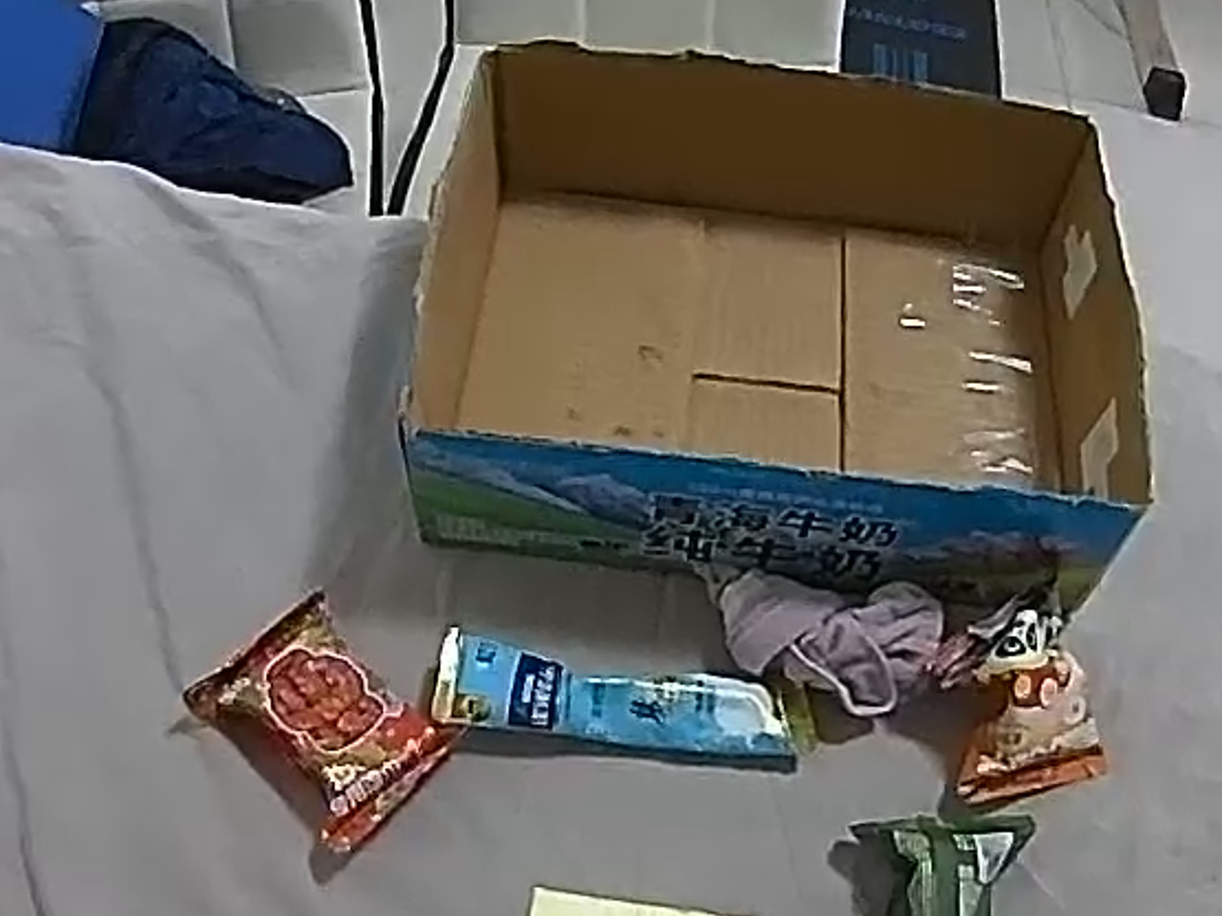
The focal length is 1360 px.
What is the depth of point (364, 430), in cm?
59.7
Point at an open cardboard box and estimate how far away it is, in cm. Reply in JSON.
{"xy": [773, 313], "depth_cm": 63.2}
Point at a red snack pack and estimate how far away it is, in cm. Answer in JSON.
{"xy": [326, 716], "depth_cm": 51.4}
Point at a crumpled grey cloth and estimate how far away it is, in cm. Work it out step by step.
Position in the image: (828, 633)
Edges: (727, 644), (940, 654)
Span in the image = √((940 - 727)² + (654 - 644)²) = 213 px
Actual span ≈ 8.6 cm
Distance = focal length · actual span / span in the image = 1360 · 8.6 / 213 = 54.9 cm
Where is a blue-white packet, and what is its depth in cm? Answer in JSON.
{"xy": [619, 701], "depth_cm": 52.1}
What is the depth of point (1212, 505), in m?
0.58
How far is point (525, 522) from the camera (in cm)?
53.6
